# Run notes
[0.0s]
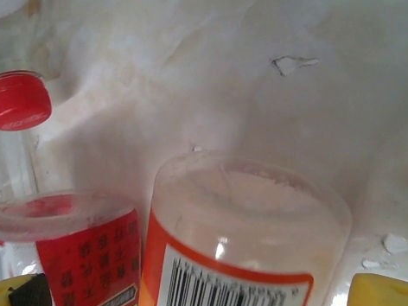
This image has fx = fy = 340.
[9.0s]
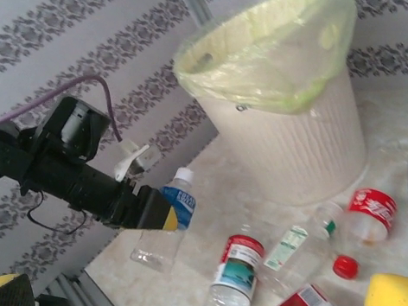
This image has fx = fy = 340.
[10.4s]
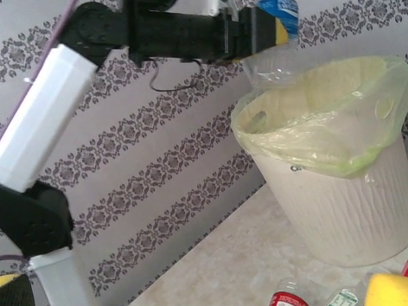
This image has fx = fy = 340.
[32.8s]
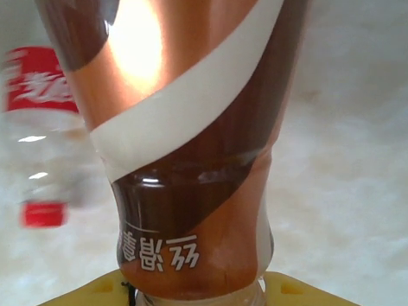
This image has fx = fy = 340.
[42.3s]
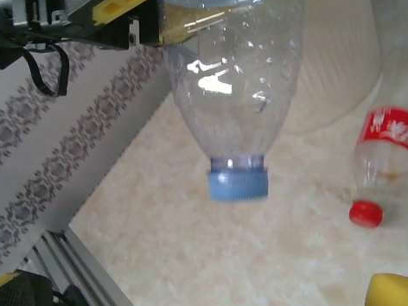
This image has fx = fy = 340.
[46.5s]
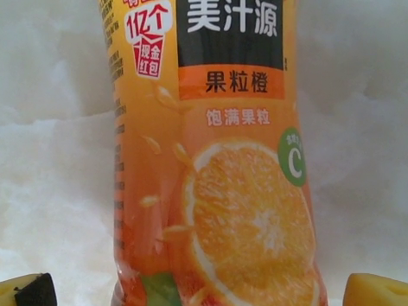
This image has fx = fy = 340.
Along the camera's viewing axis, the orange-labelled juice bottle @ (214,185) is 7.7 cm out.
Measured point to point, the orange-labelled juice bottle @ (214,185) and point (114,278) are 8.4 cm apart.
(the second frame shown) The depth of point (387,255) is 46.1 cm.
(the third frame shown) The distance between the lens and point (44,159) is 40.4 cm.
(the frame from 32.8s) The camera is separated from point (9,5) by 30.0 cm.
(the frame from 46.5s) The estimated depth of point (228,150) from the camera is 7.8 cm.
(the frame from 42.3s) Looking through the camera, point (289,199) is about 44.7 cm away.
